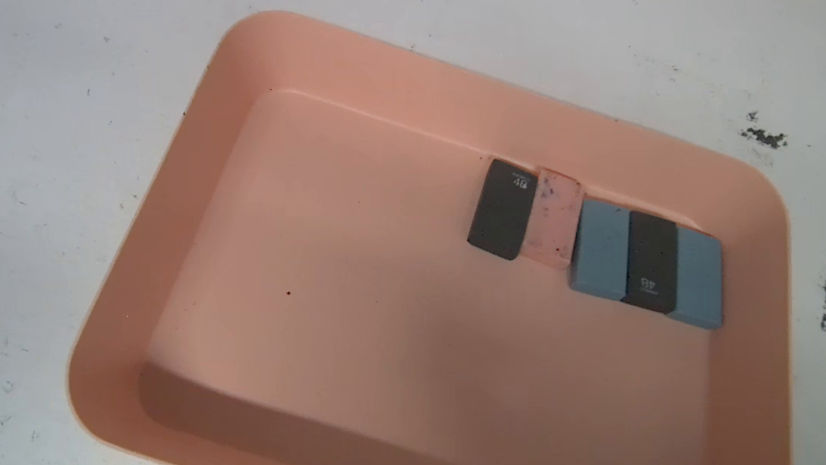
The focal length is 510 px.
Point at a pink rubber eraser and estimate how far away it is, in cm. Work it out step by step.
Position in the image: (560, 192)
Edges: (543, 264), (565, 175)
Apparent size = √((565 - 543)² + (264 - 175)²) = 92 px
Real size ≈ 4.7 cm
Distance = focal length · real size / apparent size = 510 · 4.7 / 92 = 26.1 cm
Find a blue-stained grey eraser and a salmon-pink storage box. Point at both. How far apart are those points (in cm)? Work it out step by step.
Blue-stained grey eraser: at (600, 246), depth ≈ 25.1 cm
Salmon-pink storage box: at (388, 375), depth ≈ 22.9 cm
Difference across the image ≈ 11.8 cm
Depth difference = 25.1 - 22.9 = 2.2 cm
Total distance = √(difference across the image² + depth difference²) = √(11.8² + 2.2²) = 12.0 cm
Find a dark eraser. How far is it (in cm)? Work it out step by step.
Position in the image: (505, 204)
Edges: (491, 252), (516, 166)
Apparent size = √((516 - 491)² + (252 - 166)²) = 90 px
Real size ≈ 4.6 cm
Distance = focal length · real size / apparent size = 510 · 4.6 / 90 = 26.1 cm
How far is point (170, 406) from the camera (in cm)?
21.4
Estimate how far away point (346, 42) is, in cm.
24.0
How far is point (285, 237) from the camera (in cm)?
24.3
